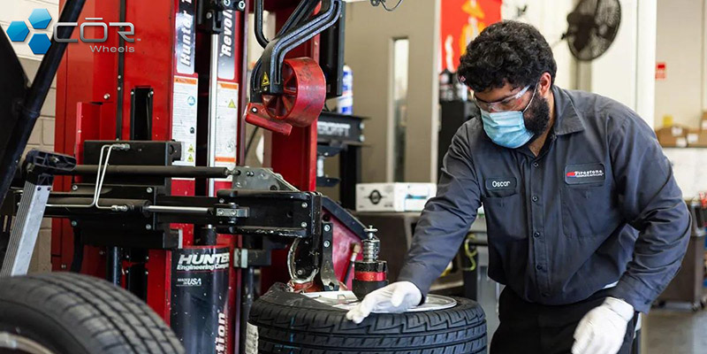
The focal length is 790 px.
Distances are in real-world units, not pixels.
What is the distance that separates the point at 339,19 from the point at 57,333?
6.28 ft

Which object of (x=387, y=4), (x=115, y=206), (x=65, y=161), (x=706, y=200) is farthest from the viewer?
(x=706, y=200)

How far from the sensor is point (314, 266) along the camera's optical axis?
2428 mm

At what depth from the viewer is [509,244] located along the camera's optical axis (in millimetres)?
2027

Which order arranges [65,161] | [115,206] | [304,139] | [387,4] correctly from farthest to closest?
[387,4], [304,139], [115,206], [65,161]

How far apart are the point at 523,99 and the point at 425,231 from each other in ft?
1.31

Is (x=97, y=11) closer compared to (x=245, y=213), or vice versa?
(x=245, y=213)

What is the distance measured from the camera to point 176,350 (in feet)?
3.80

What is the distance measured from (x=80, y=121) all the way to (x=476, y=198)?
1.38 metres

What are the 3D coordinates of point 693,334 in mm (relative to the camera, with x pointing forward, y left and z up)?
(5203, -2246, -1037)

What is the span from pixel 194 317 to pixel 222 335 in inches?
5.8

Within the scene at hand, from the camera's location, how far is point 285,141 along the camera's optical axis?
311 centimetres

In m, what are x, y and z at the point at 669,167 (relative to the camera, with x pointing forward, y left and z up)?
(1.82, -0.73, 0.02)

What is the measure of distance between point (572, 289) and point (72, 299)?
1235 mm

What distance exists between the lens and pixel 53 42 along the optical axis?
1718mm

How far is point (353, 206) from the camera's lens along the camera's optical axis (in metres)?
5.04

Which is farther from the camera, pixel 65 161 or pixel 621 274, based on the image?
pixel 621 274

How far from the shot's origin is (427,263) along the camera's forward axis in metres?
1.89

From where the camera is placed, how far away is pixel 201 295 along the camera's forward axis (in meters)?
2.56

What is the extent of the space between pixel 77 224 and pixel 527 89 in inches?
57.1

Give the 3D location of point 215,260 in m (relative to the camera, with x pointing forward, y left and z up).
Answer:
(2.60, 0.46, -0.28)

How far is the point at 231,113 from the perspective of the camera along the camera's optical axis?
9.00 ft

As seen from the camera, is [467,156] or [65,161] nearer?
[65,161]
